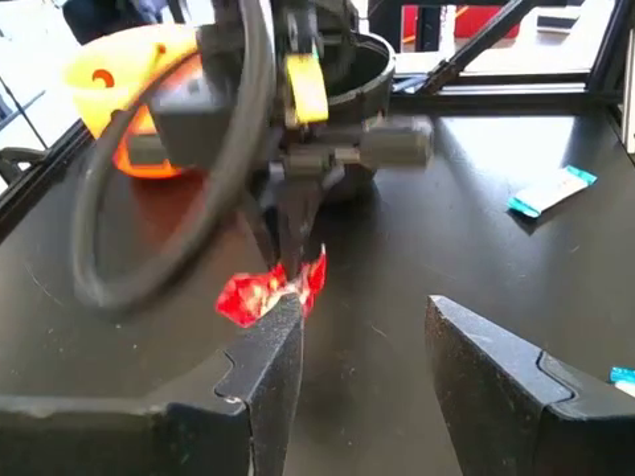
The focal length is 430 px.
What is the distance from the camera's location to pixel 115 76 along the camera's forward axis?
55.2 centimetres

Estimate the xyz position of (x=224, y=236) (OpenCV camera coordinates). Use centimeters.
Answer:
(-9.9, -0.2, 45.4)

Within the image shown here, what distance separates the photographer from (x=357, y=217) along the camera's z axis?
17.75 inches

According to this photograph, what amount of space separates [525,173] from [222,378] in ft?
1.584

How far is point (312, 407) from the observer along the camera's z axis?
31.4 centimetres

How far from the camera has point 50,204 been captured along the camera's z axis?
527mm

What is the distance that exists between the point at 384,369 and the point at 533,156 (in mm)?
319

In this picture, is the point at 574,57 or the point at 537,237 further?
the point at 574,57

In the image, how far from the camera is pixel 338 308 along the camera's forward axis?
0.373m

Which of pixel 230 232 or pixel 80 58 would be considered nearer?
pixel 230 232

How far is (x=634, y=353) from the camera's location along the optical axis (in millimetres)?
317

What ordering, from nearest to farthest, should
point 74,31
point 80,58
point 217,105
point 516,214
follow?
point 217,105 → point 516,214 → point 80,58 → point 74,31

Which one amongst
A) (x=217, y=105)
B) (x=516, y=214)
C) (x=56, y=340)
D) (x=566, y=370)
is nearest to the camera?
(x=566, y=370)

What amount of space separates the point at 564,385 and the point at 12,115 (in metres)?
3.343

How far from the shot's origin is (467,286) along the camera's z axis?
0.376 meters

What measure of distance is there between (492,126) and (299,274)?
0.388 meters

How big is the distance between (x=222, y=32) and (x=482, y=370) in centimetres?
19.8

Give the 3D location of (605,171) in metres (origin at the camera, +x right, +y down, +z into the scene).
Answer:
(0.309, -0.072, 0.461)

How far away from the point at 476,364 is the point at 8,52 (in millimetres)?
4305

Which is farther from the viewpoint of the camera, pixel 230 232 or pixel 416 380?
pixel 230 232

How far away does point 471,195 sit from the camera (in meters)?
0.457

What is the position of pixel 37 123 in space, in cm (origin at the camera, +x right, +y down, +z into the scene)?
(-167.6, -68.5, 252.6)

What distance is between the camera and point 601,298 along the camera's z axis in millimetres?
353
